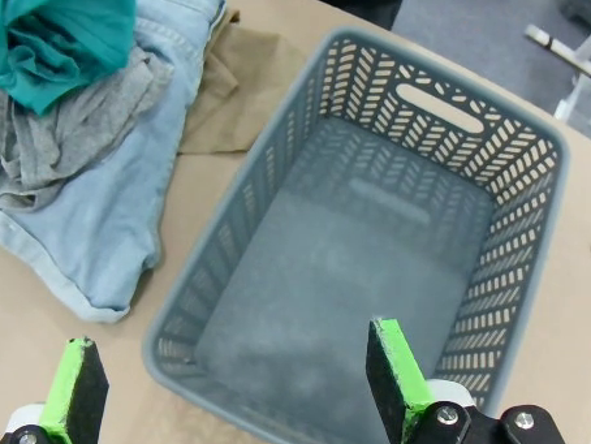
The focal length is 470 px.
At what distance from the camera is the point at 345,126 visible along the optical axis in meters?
0.449

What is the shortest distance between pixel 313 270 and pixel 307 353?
7.4 cm

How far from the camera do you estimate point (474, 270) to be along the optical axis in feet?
1.318

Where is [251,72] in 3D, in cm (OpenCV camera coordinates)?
(-4.4, -14.7, 44.9)

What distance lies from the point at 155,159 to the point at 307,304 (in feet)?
0.610

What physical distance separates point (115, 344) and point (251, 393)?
13.8cm

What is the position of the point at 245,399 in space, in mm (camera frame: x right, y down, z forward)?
(-42, 143, 364)

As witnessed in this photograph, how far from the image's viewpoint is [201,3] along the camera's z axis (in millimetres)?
399

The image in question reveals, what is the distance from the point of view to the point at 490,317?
0.326 m

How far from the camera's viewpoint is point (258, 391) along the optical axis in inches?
14.96

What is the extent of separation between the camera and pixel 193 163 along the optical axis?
0.440 metres

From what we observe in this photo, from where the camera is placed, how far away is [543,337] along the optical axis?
0.380 metres

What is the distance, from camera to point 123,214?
395 mm

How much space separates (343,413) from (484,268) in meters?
0.172

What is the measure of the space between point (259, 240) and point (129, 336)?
0.151 meters

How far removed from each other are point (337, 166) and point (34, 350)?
0.339 m

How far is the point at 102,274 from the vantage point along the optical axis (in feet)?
1.261

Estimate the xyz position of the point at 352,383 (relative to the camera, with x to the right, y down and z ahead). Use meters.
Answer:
(0.046, 0.135, 0.377)
